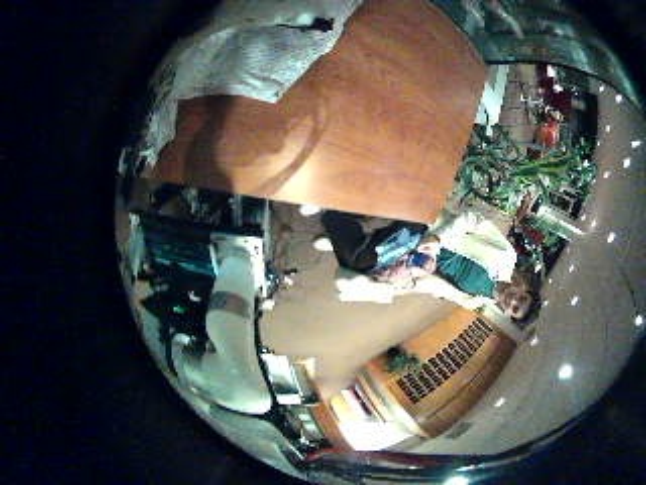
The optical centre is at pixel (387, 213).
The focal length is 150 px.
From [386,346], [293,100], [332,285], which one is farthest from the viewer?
[386,346]

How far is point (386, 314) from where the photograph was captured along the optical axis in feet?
7.023

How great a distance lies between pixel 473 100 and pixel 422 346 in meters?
5.090

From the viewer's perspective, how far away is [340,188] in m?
0.281

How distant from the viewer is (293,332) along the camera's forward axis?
1307 mm

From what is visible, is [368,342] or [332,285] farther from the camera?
[368,342]

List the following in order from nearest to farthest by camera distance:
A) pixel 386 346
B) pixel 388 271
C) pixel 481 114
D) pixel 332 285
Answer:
pixel 388 271 → pixel 481 114 → pixel 332 285 → pixel 386 346

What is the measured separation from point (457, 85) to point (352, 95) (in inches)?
12.01

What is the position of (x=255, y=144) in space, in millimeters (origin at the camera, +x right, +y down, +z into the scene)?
(-207, -108, 174)

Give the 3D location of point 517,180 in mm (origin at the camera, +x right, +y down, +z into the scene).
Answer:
(747, -187, 689)

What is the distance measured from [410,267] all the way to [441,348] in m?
4.592

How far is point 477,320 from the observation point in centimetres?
399.0

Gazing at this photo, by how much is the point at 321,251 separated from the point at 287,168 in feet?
3.486

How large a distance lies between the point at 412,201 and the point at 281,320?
182.1cm

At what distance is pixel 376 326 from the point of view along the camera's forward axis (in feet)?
7.082

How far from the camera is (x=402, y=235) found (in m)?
0.677

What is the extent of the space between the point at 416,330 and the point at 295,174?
463.5cm

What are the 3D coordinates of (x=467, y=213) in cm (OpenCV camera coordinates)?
(44.2, -0.2, 78.3)

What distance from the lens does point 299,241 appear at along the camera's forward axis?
1.003m

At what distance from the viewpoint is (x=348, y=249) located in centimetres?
63.3

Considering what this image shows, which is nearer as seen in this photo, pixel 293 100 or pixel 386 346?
pixel 293 100

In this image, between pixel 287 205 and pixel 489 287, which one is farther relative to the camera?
pixel 287 205

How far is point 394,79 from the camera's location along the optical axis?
0.239m
